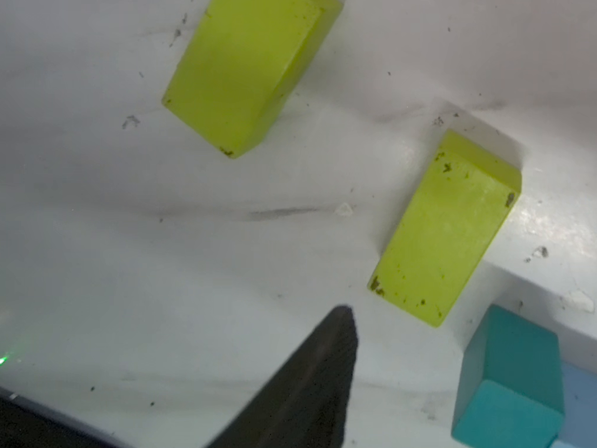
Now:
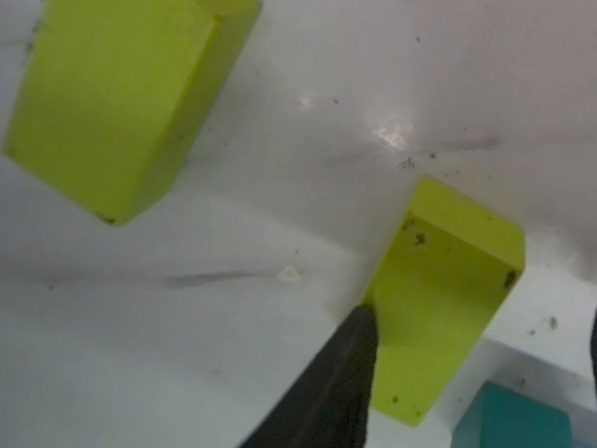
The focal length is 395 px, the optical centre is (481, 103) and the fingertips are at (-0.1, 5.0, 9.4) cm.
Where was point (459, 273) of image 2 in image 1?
[474, 196]
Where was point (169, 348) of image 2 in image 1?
[244, 273]
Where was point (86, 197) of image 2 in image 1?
[215, 135]
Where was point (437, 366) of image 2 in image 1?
[456, 272]
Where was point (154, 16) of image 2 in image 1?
[281, 7]
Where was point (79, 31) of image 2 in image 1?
[229, 17]
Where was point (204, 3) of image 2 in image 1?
[314, 0]
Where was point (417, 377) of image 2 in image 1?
[441, 282]
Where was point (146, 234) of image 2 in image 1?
[241, 176]
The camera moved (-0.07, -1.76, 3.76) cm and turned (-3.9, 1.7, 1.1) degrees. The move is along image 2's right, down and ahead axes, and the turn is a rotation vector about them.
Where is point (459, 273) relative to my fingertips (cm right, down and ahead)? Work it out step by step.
In image 1: (474, 196)
Lens distortion: small
Corrected for the turn = (474, 196) rotated by (3.9, -1.7, -1.1) degrees = (464, 168)
Disparity in y = 168 - 273 = -105 px
Pixels from centre = 168 - 103 = 65 px
Depth = (focal length · move down - pixels from centre · move ahead) / disparity = (395 · (-1.76) - 65 · 3.76) / (-105) = (-695.2 - 244.4) / (-105) = -939.6 / (-105) = 8.9 cm
Right of the camera ≈ -0.5 cm
Down from the camera ≈ 3.6 cm
Offset = (right, down, depth) - fingertips = (-0.5, 3.6, 8.9) - (-0.1, 5.0, 9.4) = (-0.4, -1.4, -0.5) cm
Between the fingers? maybe
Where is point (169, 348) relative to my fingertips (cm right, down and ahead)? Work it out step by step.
In image 1: (244, 273)
Lens distortion: small
Corrected for the turn = (244, 273) rotated by (3.9, -1.7, -1.1) degrees = (238, 249)
Disparity in y = 249 - 348 = -99 px
Pixels from centre = 249 - 103 = 146 px
Depth = (focal length · move down - pixels from centre · move ahead) / disparity = (395 · (-1.76) - 146 · 3.76) / (-99) = (-695.2 - 548.96) / (-99) = -1244.16 / (-99) = 12.6 cm
Right of the camera ≈ -10.0 cm
Down from the camera ≈ 7.4 cm
Offset = (right, down, depth) - fingertips = (-10.0, 7.4, 12.6) - (-0.1, 5.0, 9.4) = (-9.9, 2.4, 3.2) cm
Between the fingers? no
